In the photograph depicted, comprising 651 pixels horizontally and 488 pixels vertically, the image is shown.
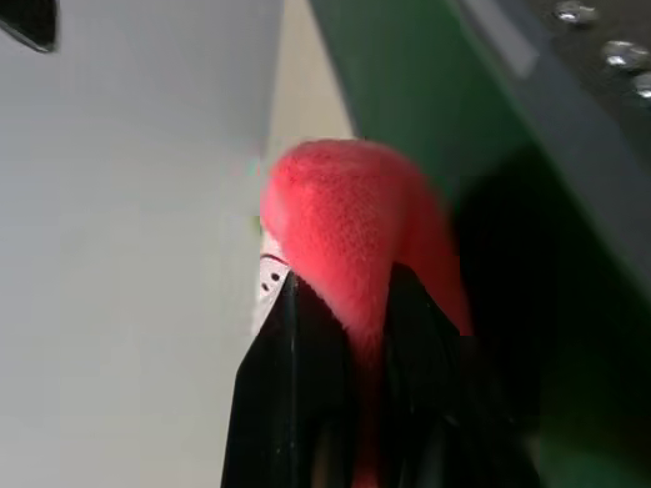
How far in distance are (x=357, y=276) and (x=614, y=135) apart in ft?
0.227

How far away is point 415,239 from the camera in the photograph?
8.8 centimetres

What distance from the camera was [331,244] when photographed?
0.236ft

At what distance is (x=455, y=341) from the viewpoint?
0.223ft

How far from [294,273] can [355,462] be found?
28 millimetres

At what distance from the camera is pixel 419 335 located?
67mm

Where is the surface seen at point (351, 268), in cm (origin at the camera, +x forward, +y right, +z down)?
(7.1, 0.4, 0.4)

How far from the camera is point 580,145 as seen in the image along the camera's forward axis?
0.357 feet

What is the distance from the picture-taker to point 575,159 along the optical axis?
10.8cm

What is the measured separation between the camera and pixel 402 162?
0.094 meters

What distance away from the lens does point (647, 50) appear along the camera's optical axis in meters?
0.124

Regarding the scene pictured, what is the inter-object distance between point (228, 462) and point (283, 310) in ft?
0.071

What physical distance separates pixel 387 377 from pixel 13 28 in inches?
9.14

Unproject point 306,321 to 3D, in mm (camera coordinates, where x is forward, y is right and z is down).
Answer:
(68, -3, 11)

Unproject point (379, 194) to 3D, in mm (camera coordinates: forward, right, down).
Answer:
(79, 8, -8)

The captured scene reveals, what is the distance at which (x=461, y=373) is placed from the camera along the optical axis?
6.4 cm

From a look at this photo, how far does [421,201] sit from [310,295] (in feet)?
0.113

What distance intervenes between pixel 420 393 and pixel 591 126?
0.257 feet
